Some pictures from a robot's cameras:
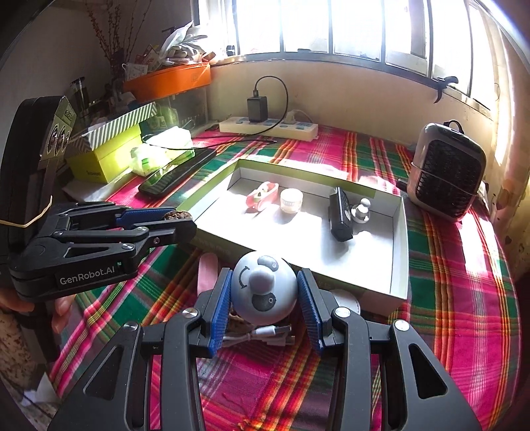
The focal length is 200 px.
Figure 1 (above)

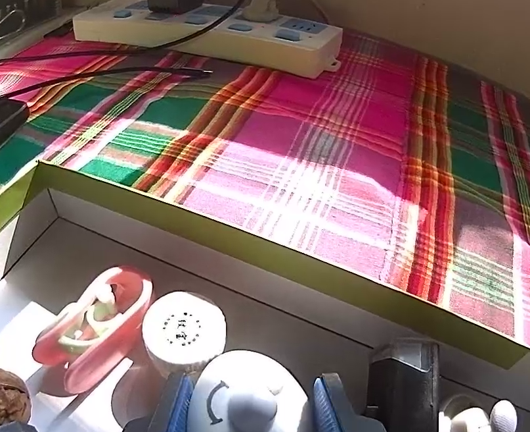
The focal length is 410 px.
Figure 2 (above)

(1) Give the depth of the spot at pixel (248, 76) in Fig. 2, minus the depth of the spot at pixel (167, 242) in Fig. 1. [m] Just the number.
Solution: 0.157
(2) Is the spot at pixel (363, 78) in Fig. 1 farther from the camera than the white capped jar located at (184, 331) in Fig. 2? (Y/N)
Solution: Y
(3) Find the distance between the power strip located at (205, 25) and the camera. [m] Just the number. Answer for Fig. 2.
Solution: 0.312
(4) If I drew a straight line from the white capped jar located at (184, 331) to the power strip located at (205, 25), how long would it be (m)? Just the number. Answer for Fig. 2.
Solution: 0.276
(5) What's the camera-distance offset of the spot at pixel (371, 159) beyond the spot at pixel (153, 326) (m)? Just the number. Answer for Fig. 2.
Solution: 0.108
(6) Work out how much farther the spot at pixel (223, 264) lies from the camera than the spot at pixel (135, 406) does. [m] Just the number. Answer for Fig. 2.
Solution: 0.027
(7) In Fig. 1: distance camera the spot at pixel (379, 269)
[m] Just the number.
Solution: 0.183
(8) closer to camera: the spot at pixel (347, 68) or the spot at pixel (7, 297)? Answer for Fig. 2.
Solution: spot at pixel (7, 297)
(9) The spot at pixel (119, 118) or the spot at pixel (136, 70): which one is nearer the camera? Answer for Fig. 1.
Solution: spot at pixel (119, 118)
